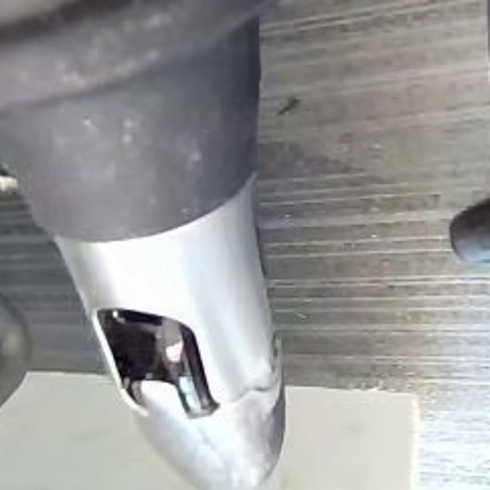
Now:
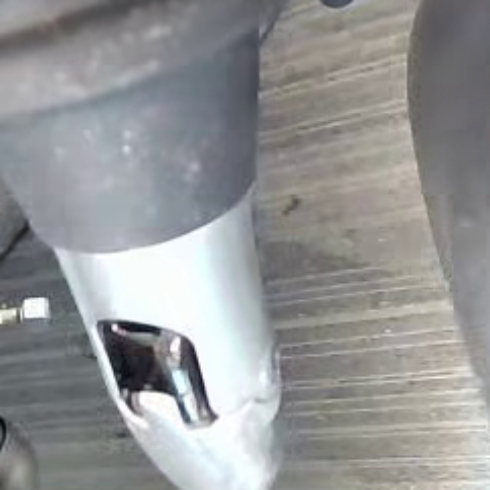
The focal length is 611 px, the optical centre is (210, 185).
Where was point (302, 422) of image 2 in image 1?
[281, 318]
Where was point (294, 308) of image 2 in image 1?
[282, 209]
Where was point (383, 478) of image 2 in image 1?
[355, 373]
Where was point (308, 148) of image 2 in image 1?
[320, 45]
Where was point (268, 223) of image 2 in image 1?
[270, 120]
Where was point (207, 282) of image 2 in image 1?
moved
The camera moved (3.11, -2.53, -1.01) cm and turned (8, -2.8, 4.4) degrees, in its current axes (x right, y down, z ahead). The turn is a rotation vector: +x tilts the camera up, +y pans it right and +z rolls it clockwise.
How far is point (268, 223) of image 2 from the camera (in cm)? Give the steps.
Same point in image 1: (270, 120)
Lens distortion: small
Corrected for the turn = (270, 120) rotated by (-8, 2.8, -4.4) degrees = (298, 200)
Shift in x = 298 - 268 = 30 px
Pixels from centre = 298 - 210 = 88 px
Depth = (focal length * move right - pixels from centre * move ahead) / shift = (611 * 3.11 - 88 * (-1.01)) / 30 = (1900.21 - (-88.88)) / 30 = 1989.09 / 30 = 66.3 cm
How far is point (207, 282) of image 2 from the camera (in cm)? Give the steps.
Same point in image 1: it moved, so can't triangulate
Estimated depth: about 9.6 cm
